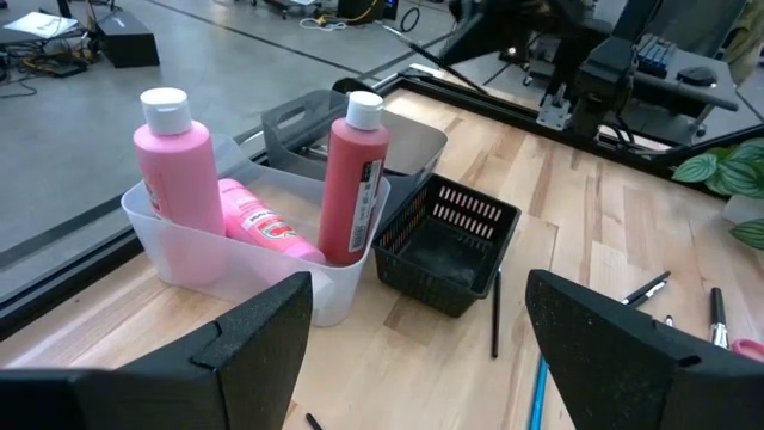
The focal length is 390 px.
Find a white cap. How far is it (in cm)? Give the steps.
Position in the image: (162, 100)
Opposite edges: (161, 88), (171, 133)
Apparent span = √((171 - 161)² + (133 - 88)²) = 46 px
Actual span ≈ 3.1 cm
Depth = focal length × actual span / apparent span = 390 × 3.1 / 46 = 26.3 cm
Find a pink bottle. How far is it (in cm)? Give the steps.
Position in the image: (359, 139)
Opposite edges: (327, 175), (379, 181)
Apparent span = √((379 - 327)² + (181 - 175)²) = 52 px
Actual span ≈ 4.5 cm
Depth = focal length × actual span / apparent span = 390 × 4.5 / 52 = 33.8 cm
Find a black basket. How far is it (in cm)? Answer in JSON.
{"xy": [442, 240], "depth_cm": 44.8}
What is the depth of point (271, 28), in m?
3.850
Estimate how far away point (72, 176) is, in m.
1.809
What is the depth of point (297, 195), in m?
0.431
